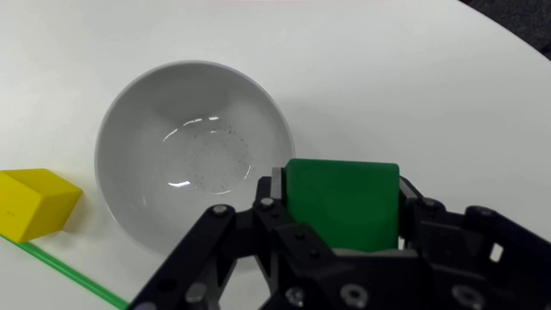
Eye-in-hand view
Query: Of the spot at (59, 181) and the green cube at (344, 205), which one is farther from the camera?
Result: the spot at (59, 181)
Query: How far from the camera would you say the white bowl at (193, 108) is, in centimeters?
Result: 27.8 centimeters
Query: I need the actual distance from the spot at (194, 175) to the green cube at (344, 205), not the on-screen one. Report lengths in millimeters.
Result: 194 millimeters
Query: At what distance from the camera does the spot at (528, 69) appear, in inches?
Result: 12.0 inches
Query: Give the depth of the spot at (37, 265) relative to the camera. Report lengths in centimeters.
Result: 32.5 centimeters
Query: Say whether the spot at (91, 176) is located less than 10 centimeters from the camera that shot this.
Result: no
